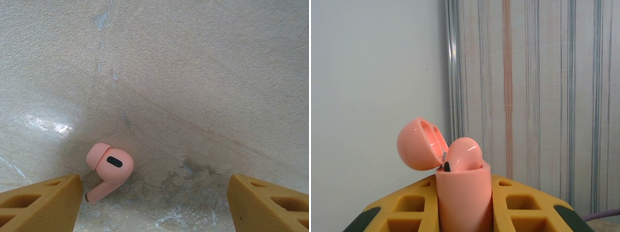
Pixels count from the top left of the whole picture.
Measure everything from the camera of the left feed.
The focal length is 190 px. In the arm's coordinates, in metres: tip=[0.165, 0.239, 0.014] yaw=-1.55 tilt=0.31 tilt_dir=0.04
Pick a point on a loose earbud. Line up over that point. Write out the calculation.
Loose earbud: at (108, 169)
Spot straight below the gripper: (157, 184)
Gap right in the picture ≈ -0.022 m
Gap up in the picture ≈ 0.013 m
Picture right, in the arm's axes = (cos(yaw), sin(yaw)) = (cos(-1.55), sin(-1.55)) = (0.021, -1.000)
Picture up, in the arm's axes = (-sin(yaw), cos(yaw)) = (1.000, 0.021)
Move = gap right × picture right + gap up × picture up = -0.022 × (0.021, -1.000) + 0.013 × (1.000, 0.021) = (0.013, 0.022) m
New position = tip + move = (0.165, 0.239) + (0.013, 0.022) = (0.178, 0.261) m
Distance to move = √(0.013² + 0.022²) = 0.026 m
Lined up to begin with (within 0.02 m)? 0.026 ≥ 0.02, so no
